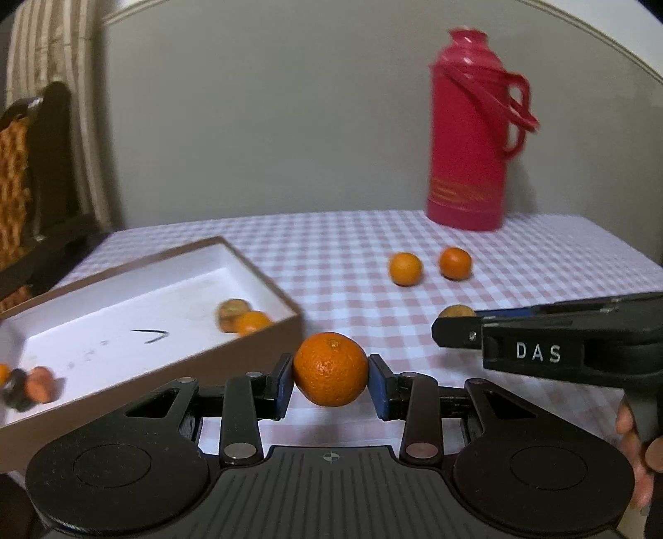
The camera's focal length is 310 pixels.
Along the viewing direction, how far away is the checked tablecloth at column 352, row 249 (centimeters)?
43.7 cm
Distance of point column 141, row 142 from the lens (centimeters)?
53.8 cm
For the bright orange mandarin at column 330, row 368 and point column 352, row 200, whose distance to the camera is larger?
point column 352, row 200
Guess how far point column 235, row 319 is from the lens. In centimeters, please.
26.4 cm
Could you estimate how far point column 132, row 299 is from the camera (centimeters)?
32.2 cm
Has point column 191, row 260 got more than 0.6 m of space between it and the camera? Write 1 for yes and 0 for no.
0
